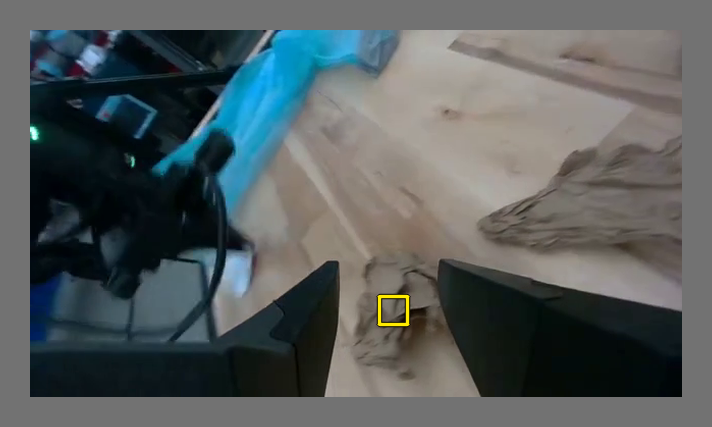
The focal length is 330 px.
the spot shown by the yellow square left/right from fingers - Right 1.0 cm.
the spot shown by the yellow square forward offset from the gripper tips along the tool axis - 6.5 cm.
